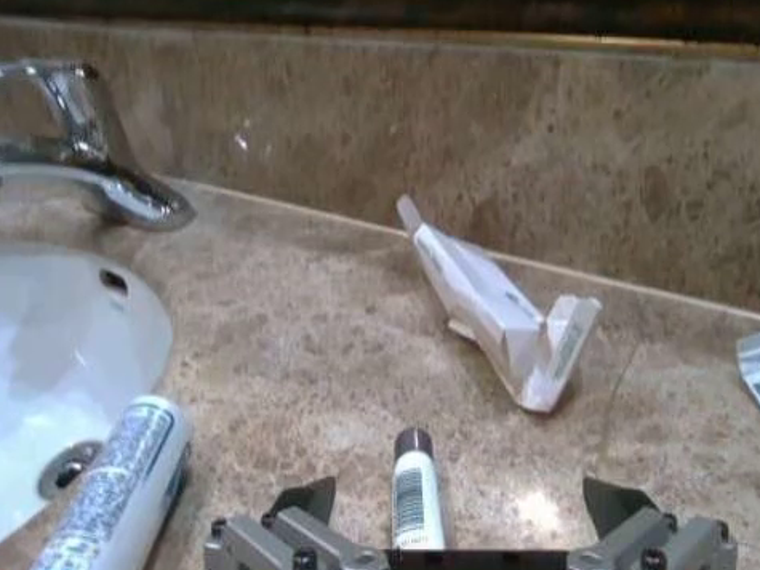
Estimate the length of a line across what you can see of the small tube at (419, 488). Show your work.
Physical span ≈ 2.1 cm
Edges: (392, 490), (437, 488)
Span in pixels = sqrt((437 - 392)^2 + (490 - 488)^2) = 45 px
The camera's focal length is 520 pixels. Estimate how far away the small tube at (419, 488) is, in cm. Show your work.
Distance from the camera = focal length * physical span / span in pixels = 520 * 2.1 / 45 = 24.3 cm
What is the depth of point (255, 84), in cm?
48.8
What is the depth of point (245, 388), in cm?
33.7
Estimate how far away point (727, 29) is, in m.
0.305
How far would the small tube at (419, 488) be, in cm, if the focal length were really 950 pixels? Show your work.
Distance from the camera = focal length * physical span / span in pixels = 950 * 2.1 / 45 = 44.3 cm
